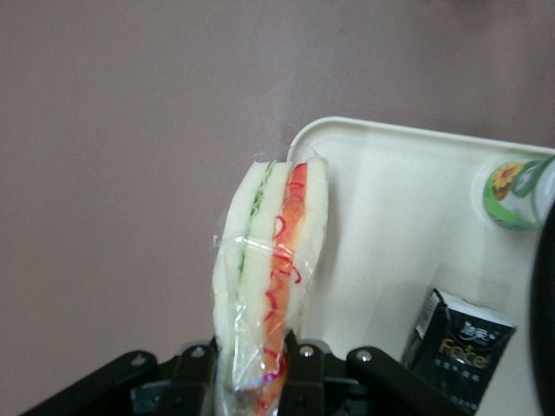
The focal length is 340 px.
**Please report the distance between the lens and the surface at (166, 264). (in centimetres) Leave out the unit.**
28.3

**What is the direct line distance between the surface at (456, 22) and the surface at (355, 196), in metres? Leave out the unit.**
0.145

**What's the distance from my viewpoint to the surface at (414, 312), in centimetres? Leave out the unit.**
25.6

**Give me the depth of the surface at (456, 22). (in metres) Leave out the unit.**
0.240

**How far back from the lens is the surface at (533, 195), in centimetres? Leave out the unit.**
18.3

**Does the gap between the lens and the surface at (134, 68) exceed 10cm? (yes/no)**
yes

